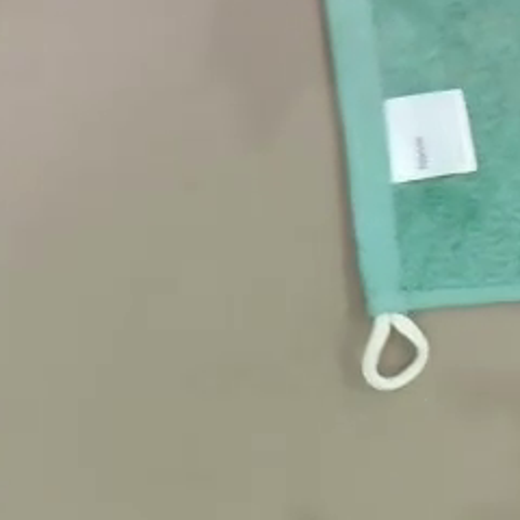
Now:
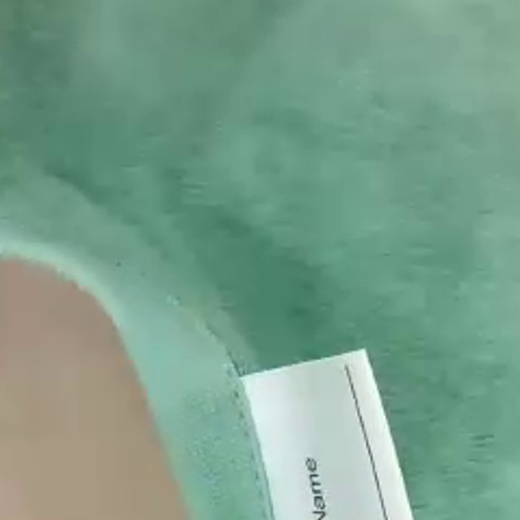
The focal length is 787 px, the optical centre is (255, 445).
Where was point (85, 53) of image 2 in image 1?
out of view
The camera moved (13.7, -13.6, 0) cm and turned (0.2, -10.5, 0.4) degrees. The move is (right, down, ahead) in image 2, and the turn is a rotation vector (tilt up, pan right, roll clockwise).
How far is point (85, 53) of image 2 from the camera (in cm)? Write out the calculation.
In image 1: out of view, so can't triangulate
Estimated depth ≈ 23.6 cm
